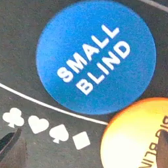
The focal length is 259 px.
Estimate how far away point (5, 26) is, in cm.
10.5
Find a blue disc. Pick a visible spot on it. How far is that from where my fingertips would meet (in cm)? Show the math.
Where the fingertips would meet: pixel (91, 145), depth ≈ 9.6 cm
Blue disc: pixel (97, 57), depth ≈ 10.5 cm
Forward = object depth - fingertip depth = 10.5 - 9.6 = 0.9 cm
Right of the fingertips ≈ 0.2 cm
Down from the fingertips ≈ -3.3 cm
Total distance = sqrt(forward^2 + right^2 + down^2) = sqrt(0.9^2 + 0.2^2 + (-3.3)^2) = 3.4 cm
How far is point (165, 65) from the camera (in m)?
0.11
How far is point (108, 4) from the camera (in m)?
0.10
